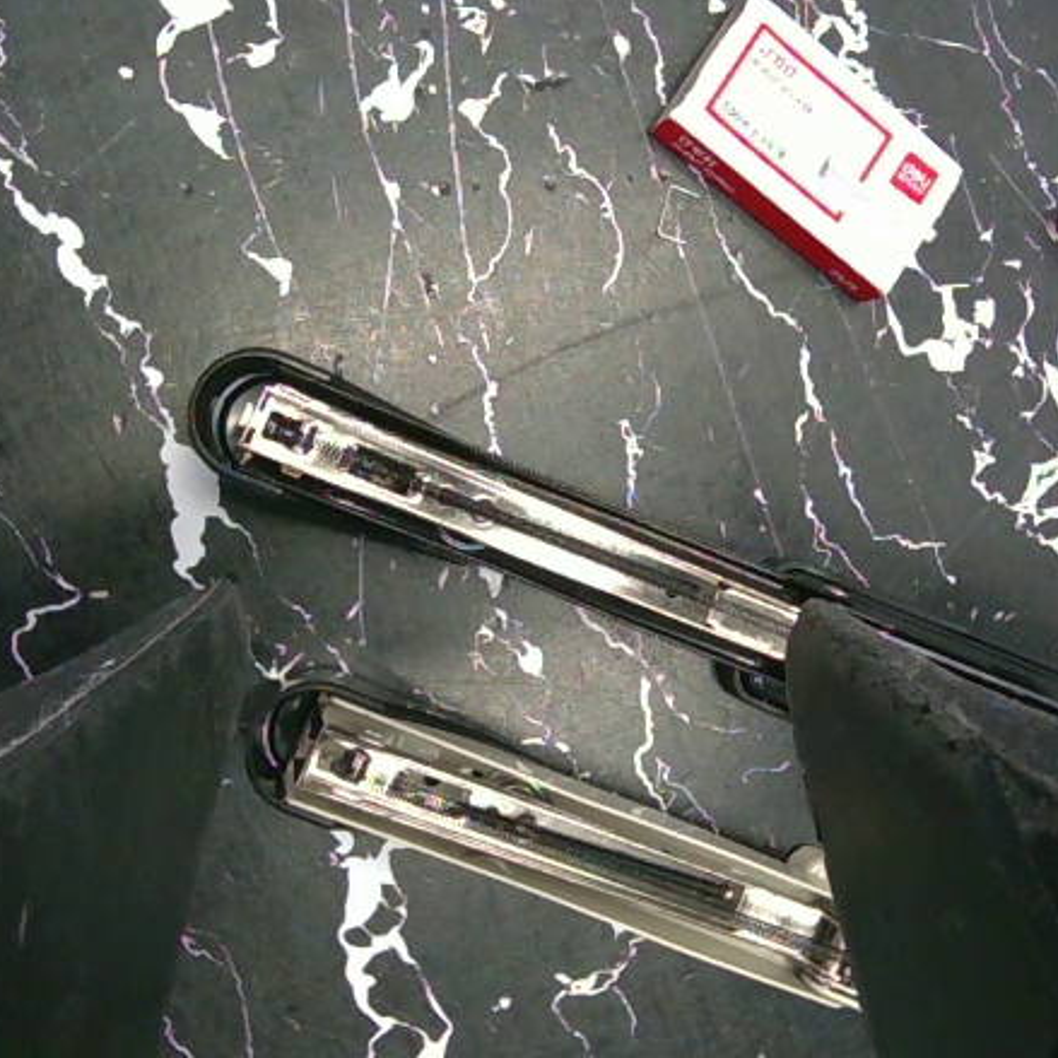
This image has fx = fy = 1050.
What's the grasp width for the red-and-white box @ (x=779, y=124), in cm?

Around 4.2 cm.

